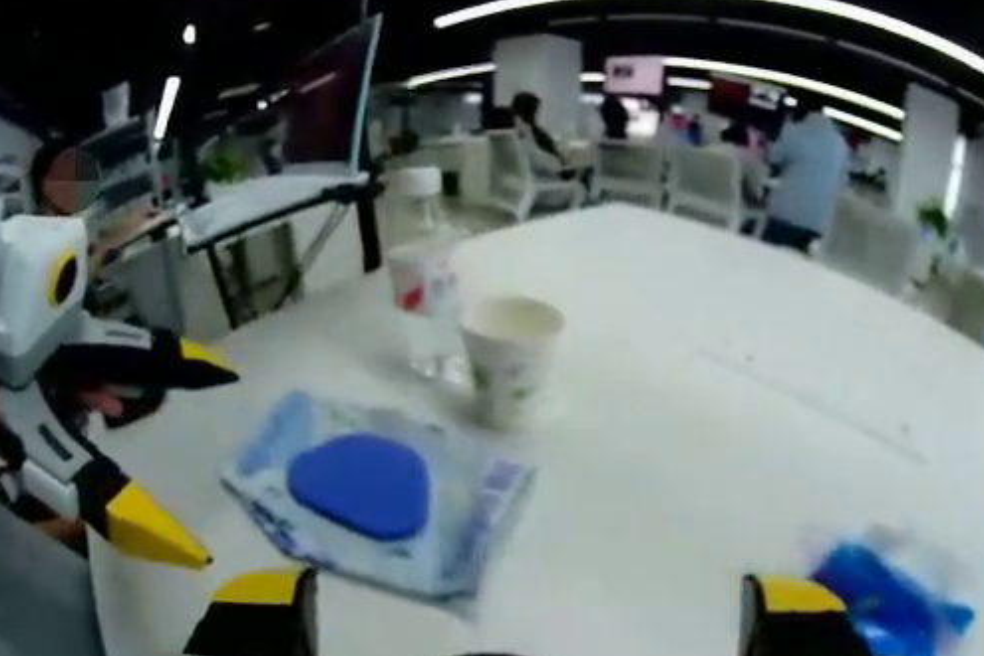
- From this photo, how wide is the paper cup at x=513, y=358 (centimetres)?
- 5.6 cm
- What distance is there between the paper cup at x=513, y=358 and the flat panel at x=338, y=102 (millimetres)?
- 511 mm
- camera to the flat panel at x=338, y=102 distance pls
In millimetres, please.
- 463 mm
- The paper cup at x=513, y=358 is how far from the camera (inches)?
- 10.7 in
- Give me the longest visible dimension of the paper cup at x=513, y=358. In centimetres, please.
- 9.7 cm
